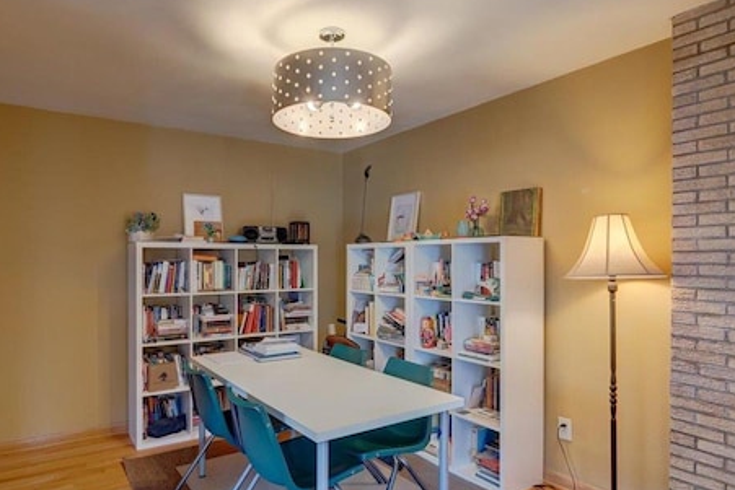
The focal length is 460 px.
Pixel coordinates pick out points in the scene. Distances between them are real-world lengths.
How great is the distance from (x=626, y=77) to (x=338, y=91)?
1.69m

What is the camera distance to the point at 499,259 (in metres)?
2.90

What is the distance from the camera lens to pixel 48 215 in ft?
10.5

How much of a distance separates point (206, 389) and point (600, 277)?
6.57 ft

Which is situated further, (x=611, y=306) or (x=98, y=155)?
(x=98, y=155)

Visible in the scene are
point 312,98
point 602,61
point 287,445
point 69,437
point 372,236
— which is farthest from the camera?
point 372,236

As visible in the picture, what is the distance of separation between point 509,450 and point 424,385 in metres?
0.70

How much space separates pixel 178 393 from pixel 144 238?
1.21 meters

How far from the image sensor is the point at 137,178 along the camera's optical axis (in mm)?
3574

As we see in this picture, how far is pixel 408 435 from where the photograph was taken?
7.41 ft

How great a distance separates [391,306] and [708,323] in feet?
6.52

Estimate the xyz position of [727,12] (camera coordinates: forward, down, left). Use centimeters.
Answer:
(209, -95, -148)

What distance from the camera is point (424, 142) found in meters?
3.82

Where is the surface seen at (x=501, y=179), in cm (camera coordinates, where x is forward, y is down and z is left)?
(322, -43, -88)

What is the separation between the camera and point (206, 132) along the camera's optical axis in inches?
153

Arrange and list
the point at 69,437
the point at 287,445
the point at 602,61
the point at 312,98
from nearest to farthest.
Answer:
the point at 312,98, the point at 287,445, the point at 602,61, the point at 69,437

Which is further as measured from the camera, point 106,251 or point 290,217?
point 290,217

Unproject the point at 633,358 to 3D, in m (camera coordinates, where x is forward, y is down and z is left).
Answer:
(2.51, 0.61, -1.38)

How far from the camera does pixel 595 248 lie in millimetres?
2404

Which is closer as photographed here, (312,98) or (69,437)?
(312,98)

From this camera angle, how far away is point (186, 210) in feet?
12.3

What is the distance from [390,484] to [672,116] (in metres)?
2.17

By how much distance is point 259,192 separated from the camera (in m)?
4.19
